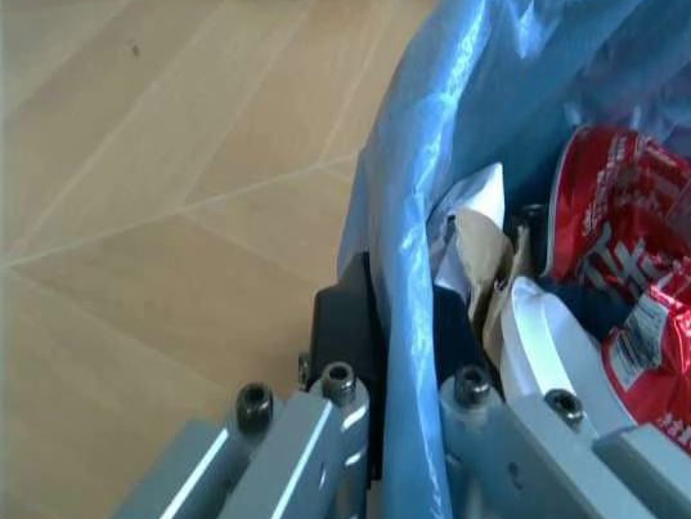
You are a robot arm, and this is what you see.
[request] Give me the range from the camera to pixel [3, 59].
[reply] 25.4 in
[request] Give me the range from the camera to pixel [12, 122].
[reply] 23.2 in
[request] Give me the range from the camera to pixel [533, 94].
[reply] 6.6 in
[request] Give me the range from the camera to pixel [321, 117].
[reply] 26.1 in
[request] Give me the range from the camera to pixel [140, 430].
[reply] 16.6 in
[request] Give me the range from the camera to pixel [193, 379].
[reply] 17.8 in
